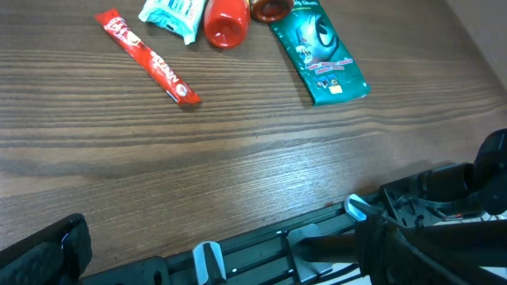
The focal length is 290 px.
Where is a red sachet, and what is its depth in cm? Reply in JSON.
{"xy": [151, 61], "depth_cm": 33.0}
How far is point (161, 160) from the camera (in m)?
0.305
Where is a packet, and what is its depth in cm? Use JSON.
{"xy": [174, 4], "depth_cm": 35.5}
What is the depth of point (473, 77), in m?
0.680
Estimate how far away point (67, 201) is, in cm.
25.7
